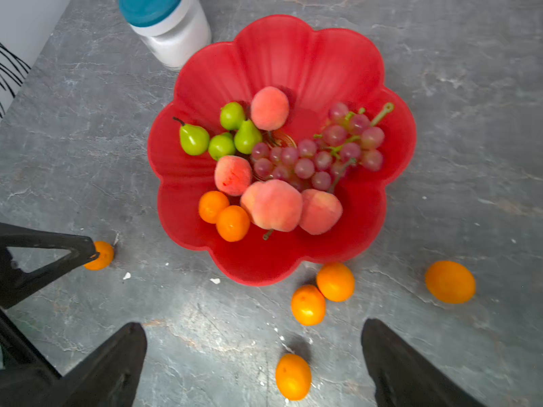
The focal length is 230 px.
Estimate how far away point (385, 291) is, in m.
0.22
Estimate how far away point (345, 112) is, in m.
0.21
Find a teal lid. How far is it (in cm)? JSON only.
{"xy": [143, 13], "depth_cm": 24.6}
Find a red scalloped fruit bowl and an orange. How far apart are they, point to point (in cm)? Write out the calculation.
Red scalloped fruit bowl: pixel (324, 65), depth ≈ 24.0 cm
Orange: pixel (449, 277), depth ≈ 18.5 cm
Difference across the image ≈ 20.9 cm
Depth difference = 24.0 − 18.5 = 5.5 cm
Distance = √(difference across the image² + depth difference²) = √(20.9² + 5.5²) = 21.6 cm
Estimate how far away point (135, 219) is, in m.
0.29
